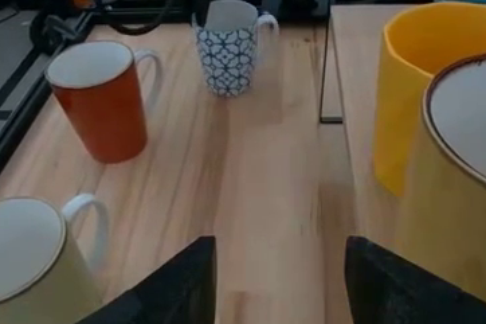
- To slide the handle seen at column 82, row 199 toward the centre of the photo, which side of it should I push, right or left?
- Left.
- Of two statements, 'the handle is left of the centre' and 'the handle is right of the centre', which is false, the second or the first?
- The second.
